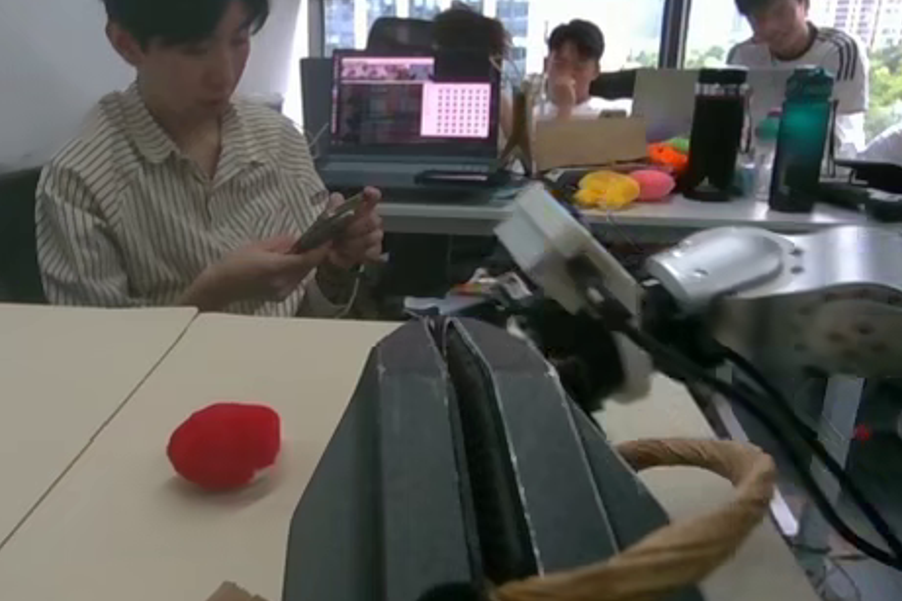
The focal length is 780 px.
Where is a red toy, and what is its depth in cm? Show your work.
Location: (227, 441)
Edge pixels: (167, 447), (278, 447)
Span in the image = 278 - 167 = 111 px
Real span ≈ 7.0 cm
Depth = focal length × real span / span in the image = 780 × 7.0 / 111 = 49.2 cm
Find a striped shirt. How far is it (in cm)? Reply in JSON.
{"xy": [132, 220], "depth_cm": 99.3}
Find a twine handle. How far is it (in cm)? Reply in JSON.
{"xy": [672, 558], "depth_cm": 6.0}
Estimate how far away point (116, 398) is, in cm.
61.1
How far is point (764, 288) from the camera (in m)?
0.372
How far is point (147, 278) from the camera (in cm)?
101.6
